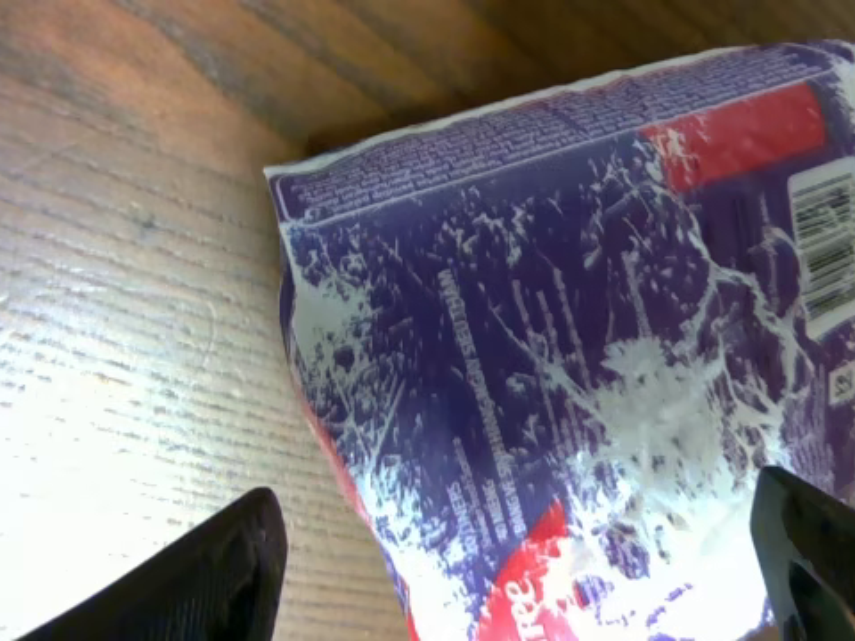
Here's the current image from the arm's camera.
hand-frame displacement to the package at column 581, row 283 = 1.3 centimeters to the right, then 3.6 centimeters up, then 1.9 centimeters forward
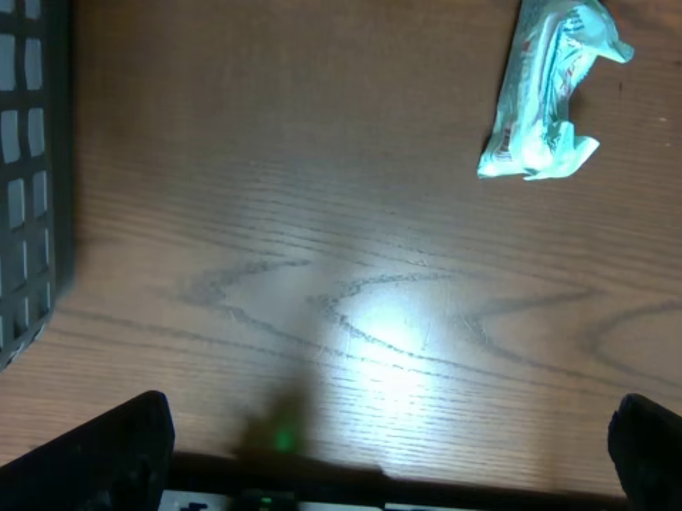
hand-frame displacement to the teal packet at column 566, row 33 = 9.5 centimeters to the right, then 7.2 centimeters up, then 20.4 centimeters forward
